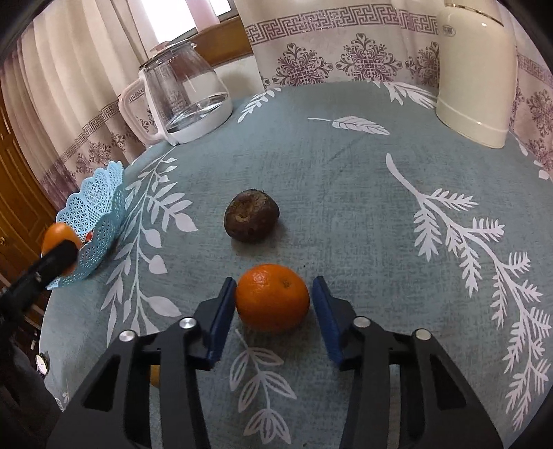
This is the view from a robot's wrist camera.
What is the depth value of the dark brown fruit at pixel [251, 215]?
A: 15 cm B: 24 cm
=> A: 15 cm
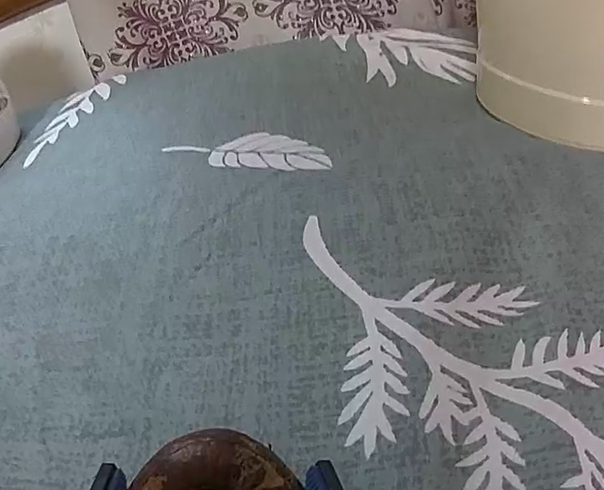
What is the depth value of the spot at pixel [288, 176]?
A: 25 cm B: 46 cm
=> A: 25 cm
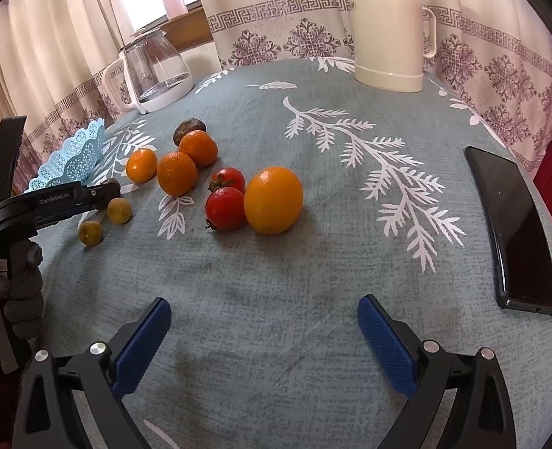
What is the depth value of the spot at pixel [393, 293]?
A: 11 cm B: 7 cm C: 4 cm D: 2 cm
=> A: 11 cm
